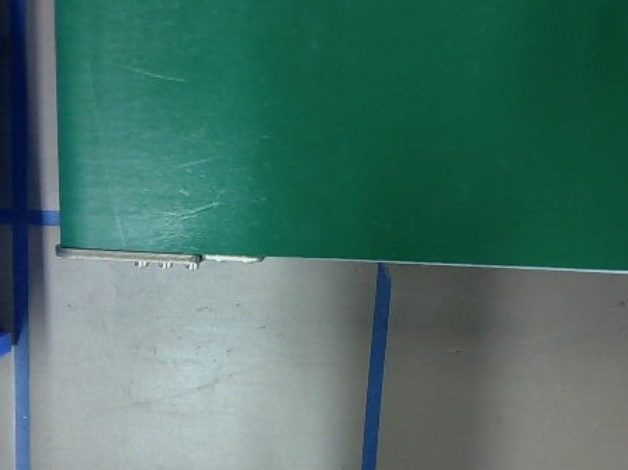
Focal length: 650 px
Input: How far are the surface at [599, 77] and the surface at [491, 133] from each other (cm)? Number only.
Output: 6.4
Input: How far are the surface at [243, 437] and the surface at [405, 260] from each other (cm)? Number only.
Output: 18.2
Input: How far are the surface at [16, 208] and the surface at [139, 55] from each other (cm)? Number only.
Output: 15.1
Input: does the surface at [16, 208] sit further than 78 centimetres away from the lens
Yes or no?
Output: No.
